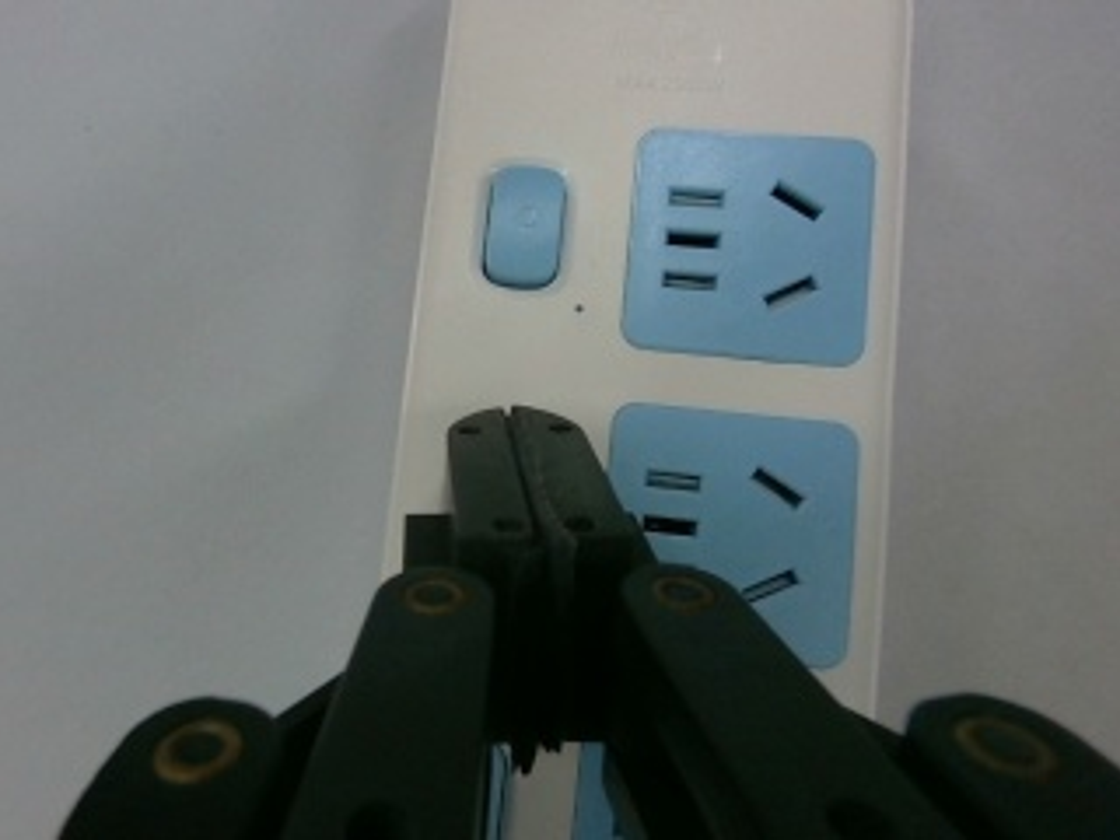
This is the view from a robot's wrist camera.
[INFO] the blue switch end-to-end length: 2 centimetres.
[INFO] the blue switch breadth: 1 centimetre.
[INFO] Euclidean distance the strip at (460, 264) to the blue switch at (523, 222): 1 centimetre.
